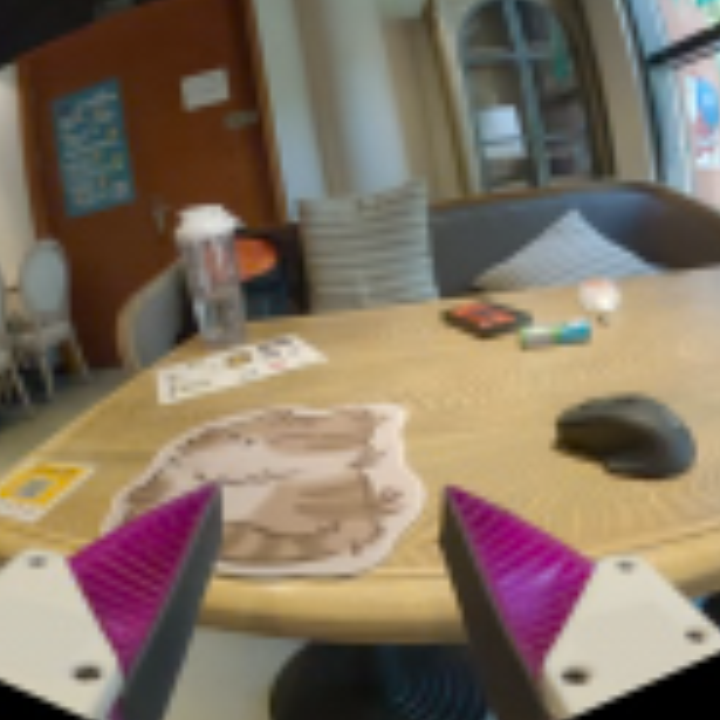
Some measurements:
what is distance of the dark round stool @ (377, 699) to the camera 87cm
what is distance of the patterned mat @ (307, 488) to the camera 38cm
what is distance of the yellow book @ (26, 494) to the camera 40cm
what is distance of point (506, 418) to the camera 44cm
